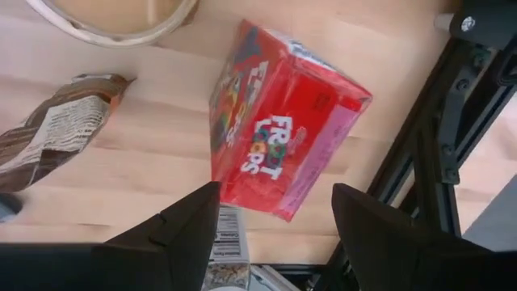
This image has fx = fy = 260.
The approach-axis offset between the TCP and the brown taco packet at x=56, y=132 is 1.3 inches.
In the eye-in-hand camera, the up/down gap between the gripper's aim and the red cereal box at x=278, y=132 is 1.0 inches up.
To bring the tool in line with the brown taco packet at x=56, y=132, nudge it left.
